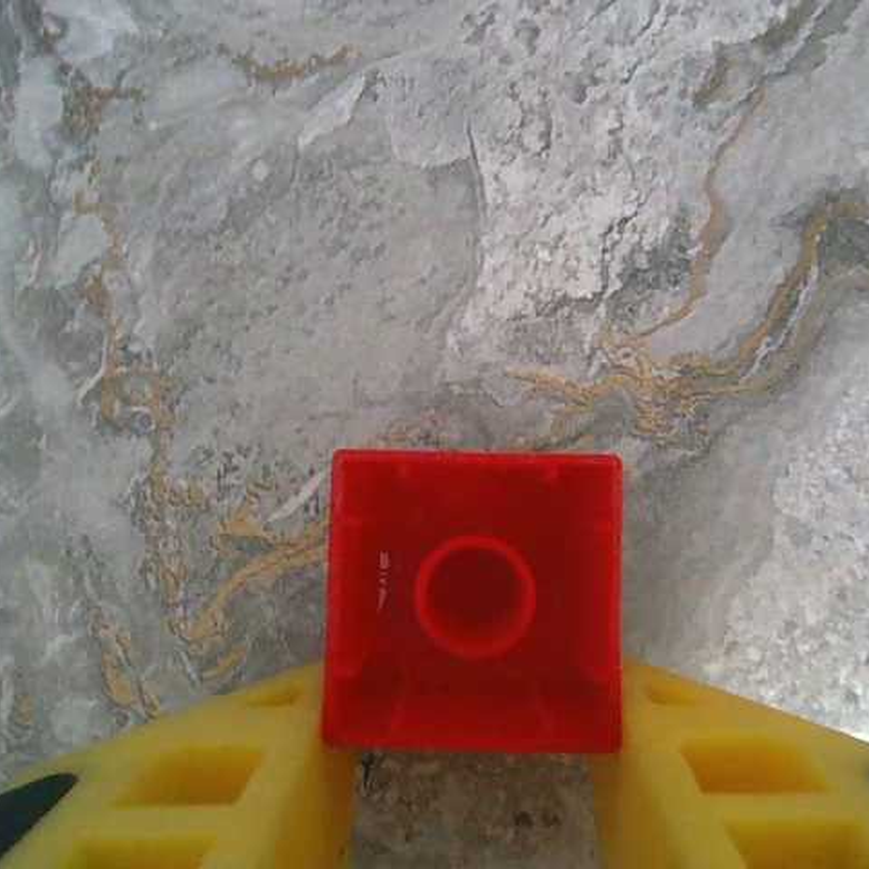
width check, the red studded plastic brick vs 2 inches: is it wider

No.

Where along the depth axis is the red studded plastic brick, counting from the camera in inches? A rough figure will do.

3 inches.

